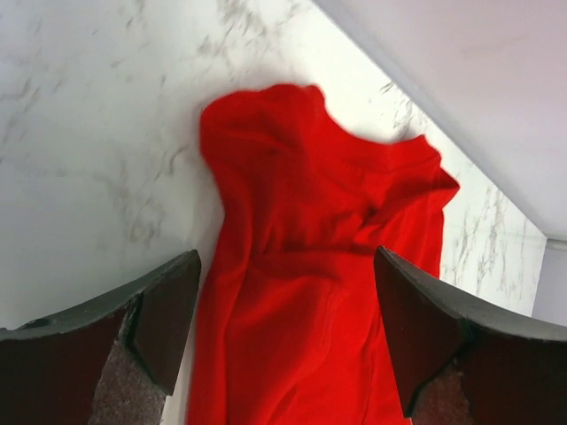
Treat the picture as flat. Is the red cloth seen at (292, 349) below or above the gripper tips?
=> Below.
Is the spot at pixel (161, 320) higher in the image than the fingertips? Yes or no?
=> No.
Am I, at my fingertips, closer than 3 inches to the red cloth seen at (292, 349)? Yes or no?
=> Yes.
